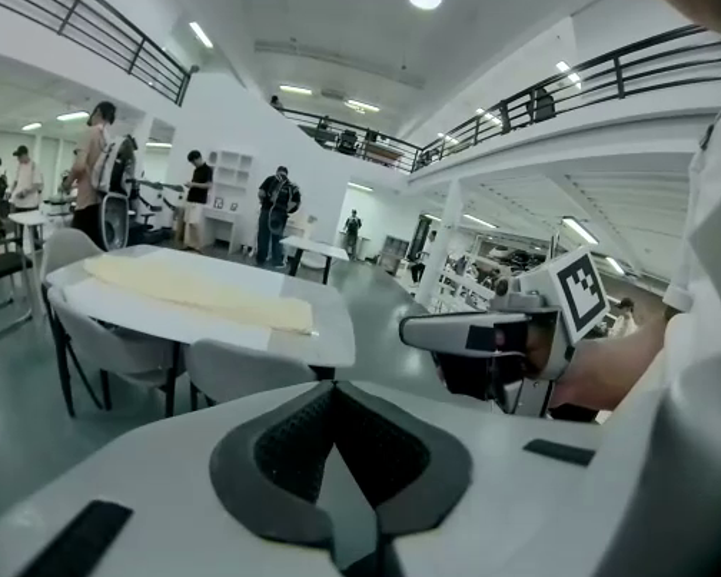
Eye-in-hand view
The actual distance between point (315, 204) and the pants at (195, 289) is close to 3.86 m.
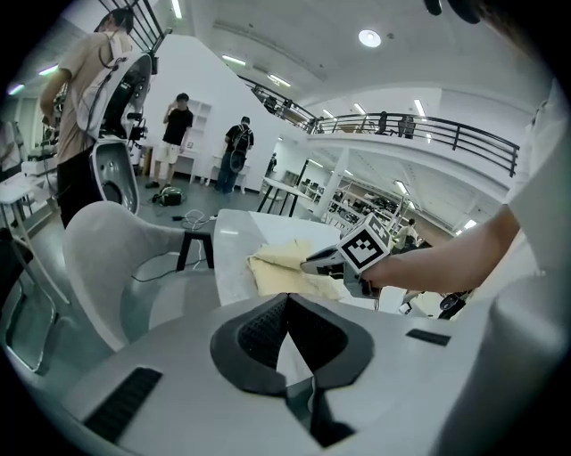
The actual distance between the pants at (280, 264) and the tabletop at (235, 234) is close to 0.20 m.
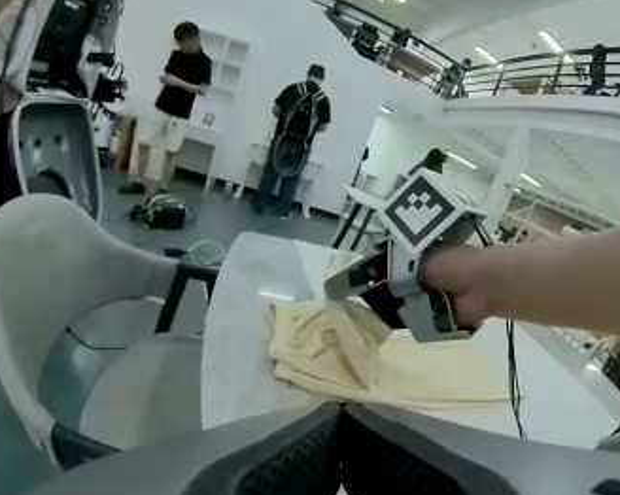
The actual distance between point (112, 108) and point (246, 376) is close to 4.07 m.
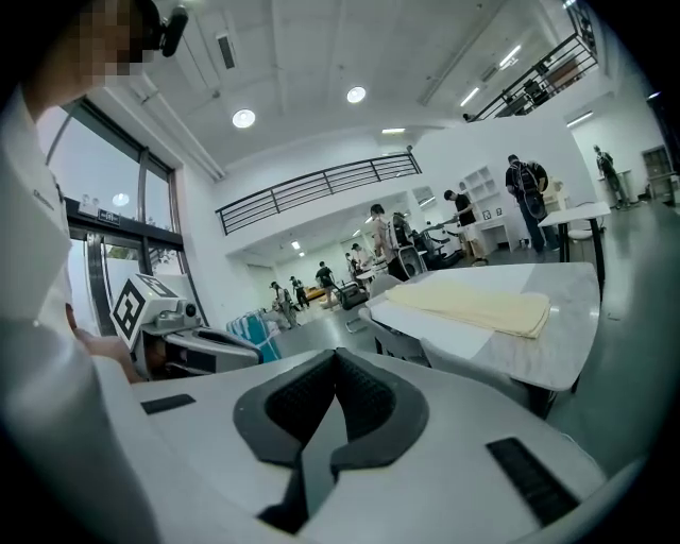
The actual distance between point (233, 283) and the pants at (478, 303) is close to 4.39 m.
